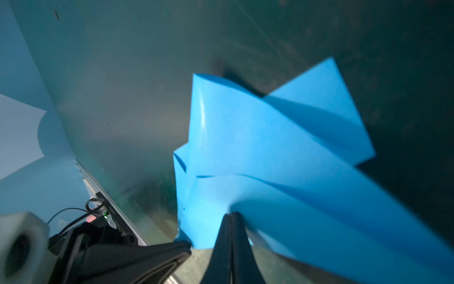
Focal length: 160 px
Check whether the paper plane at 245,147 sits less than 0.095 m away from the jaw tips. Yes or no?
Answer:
Yes.
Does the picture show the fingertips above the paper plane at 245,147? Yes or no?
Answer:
No.
